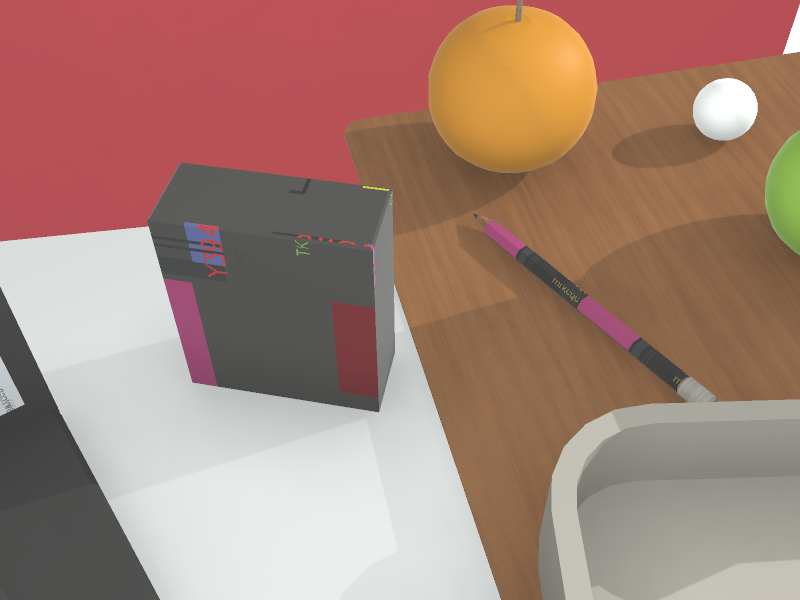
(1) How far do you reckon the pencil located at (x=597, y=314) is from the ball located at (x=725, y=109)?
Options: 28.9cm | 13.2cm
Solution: 13.2cm
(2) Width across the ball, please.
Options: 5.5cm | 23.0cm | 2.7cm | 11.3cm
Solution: 2.7cm
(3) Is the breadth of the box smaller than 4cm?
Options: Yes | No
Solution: No
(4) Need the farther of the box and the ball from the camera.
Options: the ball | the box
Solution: the ball
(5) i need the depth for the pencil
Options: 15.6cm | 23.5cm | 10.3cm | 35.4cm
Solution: 35.4cm
